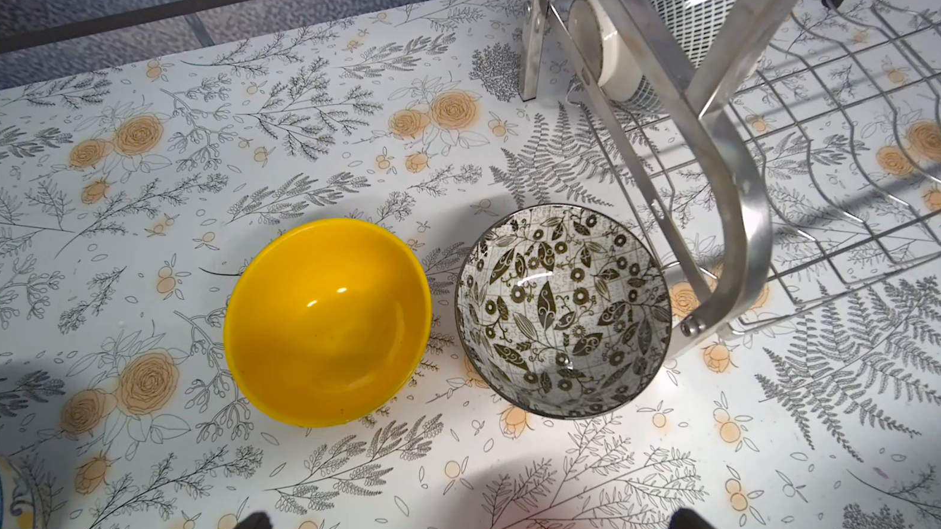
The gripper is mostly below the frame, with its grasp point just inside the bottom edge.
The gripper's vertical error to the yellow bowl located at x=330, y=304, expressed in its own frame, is 3.3cm down.
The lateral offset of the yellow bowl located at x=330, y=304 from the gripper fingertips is 8.8cm left.
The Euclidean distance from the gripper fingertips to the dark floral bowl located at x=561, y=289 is 19.7cm.
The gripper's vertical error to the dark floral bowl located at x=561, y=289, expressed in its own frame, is 2.9cm down.
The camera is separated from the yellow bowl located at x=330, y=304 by 26.3cm.
